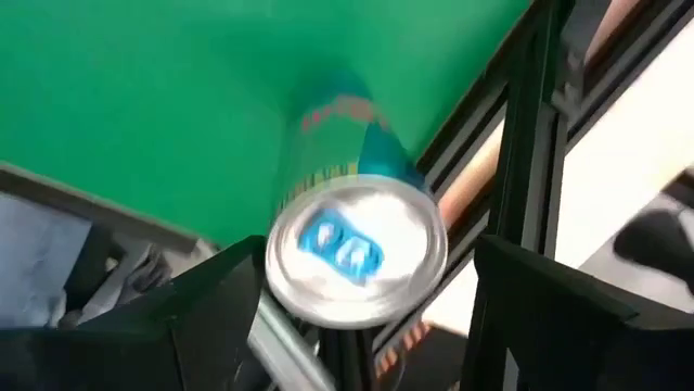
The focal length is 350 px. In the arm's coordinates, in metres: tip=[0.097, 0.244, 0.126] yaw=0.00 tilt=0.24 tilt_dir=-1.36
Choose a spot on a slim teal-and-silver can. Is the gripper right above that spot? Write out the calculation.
Slim teal-and-silver can: at (354, 244)
Going straight down, the gripper lands at: (378, 251)
Offset right in the picture ≈ -0.008 m
Offset up in the picture ≈ 0.007 m
Picture right, in the arm's axes = (cos(yaw), sin(yaw)) = (cos(0.00), sin(0.00)) = (1.000, 0.000)
Picture up, in the arm's axes = (-sin(yaw), cos(yaw)) = (0.000, 1.000)
Move = offset right × picture right + offset up × picture up = -0.008 × (1.000, 0.000) + 0.007 × (0.000, 1.000) = (-0.008, 0.007) m
New position = tip + move = (0.097, 0.244) + (-0.008, 0.007) = (0.089, 0.251) m
Distance to move = √((-0.008)² + 0.007²) = 0.011 m
Lined up (within 0.02 m)? 0.011 < 0.02, so yes
